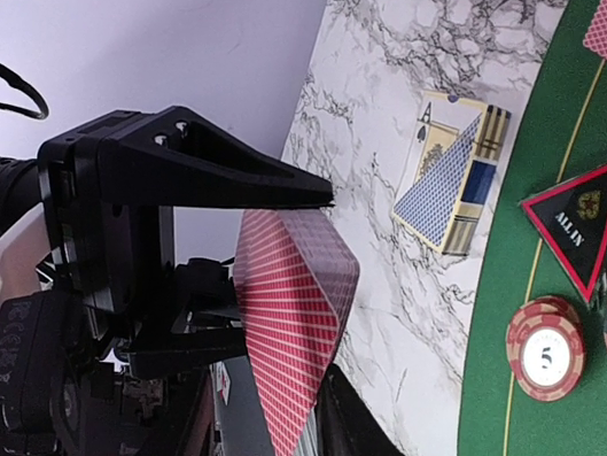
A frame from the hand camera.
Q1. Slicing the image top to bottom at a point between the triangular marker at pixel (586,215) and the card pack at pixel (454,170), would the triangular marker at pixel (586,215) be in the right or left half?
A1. Right

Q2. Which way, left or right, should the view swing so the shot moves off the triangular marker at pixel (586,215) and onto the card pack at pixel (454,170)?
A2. Left

